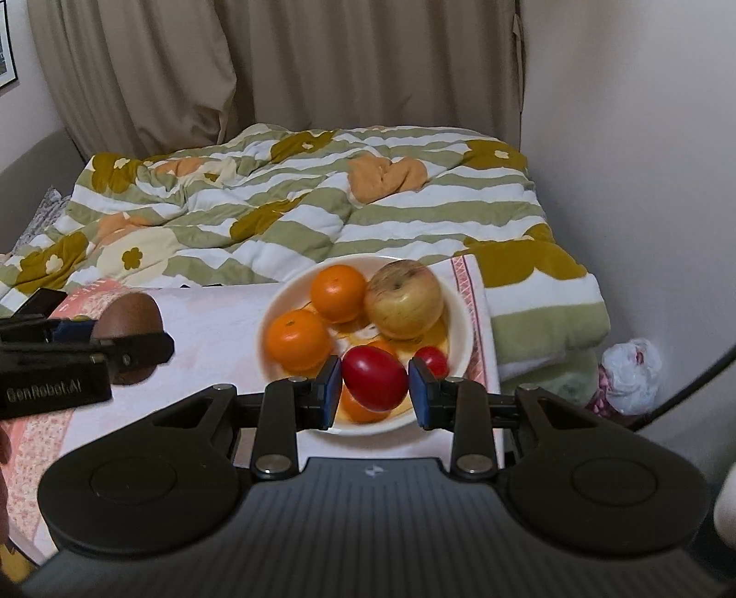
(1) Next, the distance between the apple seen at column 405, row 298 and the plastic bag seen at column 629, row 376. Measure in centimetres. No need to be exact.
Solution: about 56 centimetres
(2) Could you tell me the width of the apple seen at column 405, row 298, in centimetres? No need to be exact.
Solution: about 7 centimetres
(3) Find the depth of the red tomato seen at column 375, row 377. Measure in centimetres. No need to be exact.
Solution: about 13 centimetres
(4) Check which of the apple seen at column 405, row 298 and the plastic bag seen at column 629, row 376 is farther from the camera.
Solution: the plastic bag
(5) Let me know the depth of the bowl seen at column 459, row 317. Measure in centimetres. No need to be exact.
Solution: about 31 centimetres
